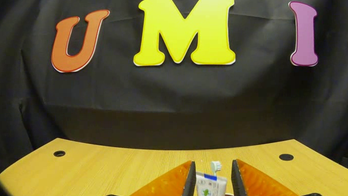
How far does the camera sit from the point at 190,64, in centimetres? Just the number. 52.0
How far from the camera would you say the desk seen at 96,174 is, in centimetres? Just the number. 38.9
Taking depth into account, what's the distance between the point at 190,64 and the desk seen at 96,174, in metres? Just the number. 0.493
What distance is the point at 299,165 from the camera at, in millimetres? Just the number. 345
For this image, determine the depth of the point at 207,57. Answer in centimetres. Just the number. 50.7
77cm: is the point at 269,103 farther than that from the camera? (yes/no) No.
